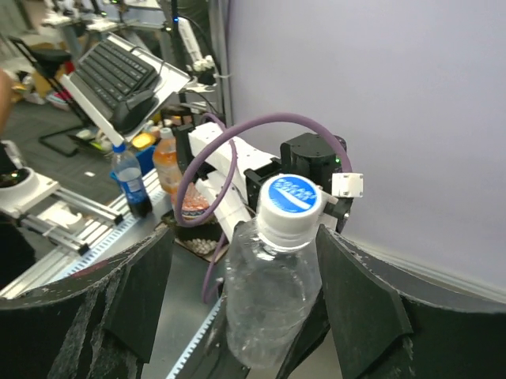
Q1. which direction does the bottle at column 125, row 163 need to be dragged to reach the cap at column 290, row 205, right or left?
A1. right

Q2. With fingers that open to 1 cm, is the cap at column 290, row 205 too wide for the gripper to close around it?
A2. Yes

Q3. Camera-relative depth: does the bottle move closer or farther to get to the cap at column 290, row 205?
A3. closer

